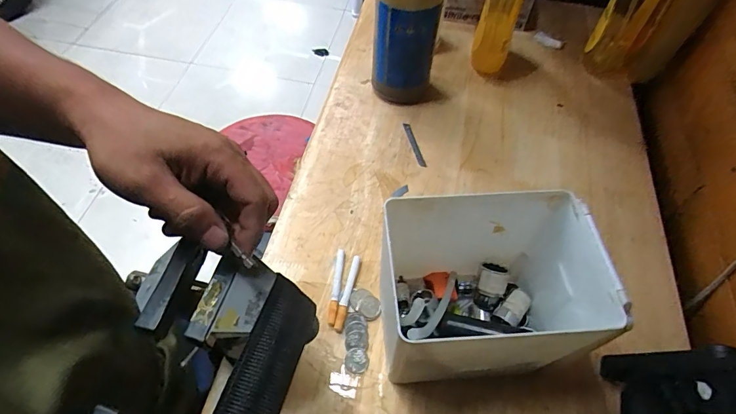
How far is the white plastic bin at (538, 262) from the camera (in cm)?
35.1
